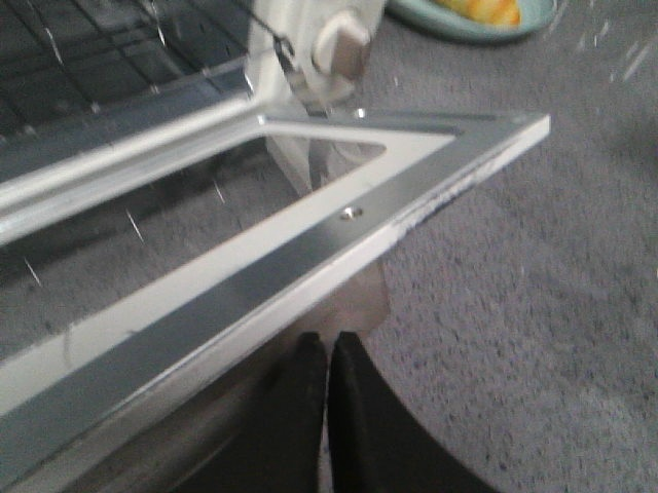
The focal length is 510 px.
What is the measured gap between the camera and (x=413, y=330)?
0.832 ft

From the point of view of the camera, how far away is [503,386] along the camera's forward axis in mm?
246

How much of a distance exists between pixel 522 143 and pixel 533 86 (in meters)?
0.295

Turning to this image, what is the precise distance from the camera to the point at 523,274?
0.291 meters

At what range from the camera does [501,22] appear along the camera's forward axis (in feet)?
1.451

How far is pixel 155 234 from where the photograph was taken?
10.07 inches

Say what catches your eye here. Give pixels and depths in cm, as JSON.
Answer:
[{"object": "oven door", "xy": [307, 257], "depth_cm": 10.9}]

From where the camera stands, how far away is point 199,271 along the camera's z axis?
0.113 metres

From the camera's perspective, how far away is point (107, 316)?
4.13 inches

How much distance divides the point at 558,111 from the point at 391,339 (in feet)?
0.817

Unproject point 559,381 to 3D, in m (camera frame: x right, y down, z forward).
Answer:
(0.115, 0.077, 0.255)

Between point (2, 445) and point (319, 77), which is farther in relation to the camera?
point (319, 77)

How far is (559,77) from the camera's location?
0.420 metres

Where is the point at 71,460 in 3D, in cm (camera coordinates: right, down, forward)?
(-3.9, 3.6, 7.7)

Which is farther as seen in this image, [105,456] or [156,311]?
[156,311]

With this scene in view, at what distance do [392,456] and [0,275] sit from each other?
0.728ft

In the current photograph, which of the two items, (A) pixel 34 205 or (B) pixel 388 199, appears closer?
(B) pixel 388 199

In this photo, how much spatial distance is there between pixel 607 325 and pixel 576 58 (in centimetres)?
26.5
